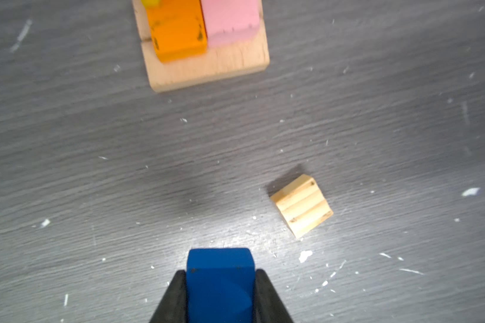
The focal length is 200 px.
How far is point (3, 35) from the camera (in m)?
0.126
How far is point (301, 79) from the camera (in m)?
0.139
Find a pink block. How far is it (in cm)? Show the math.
Position in the image: (230, 16)
Endpoints: (204, 23), (259, 16)
Apparent size = sqrt((259 - 204)**2 + (23 - 16)**2) = 55 px
Physical size ~ 2.9 cm
Distance from the camera = focal length * physical size / apparent size = 200 * 2.9 / 55 = 10.5 cm
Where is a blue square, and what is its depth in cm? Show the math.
Position in the image: (220, 272)
Endpoints: (187, 290), (253, 289)
Apparent size = sqrt((253 - 187)**2 + (290 - 289)**2) = 66 px
Physical size ~ 2.8 cm
Distance from the camera = focal length * physical size / apparent size = 200 * 2.8 / 66 = 8.5 cm
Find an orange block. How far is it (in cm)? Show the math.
Position in the image: (174, 17)
Endpoints: (150, 33), (204, 23)
Apparent size = sqrt((204 - 150)**2 + (33 - 23)**2) = 55 px
Physical size ~ 2.9 cm
Distance from the camera = focal length * physical size / apparent size = 200 * 2.9 / 55 = 10.5 cm
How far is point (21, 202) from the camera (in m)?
0.139
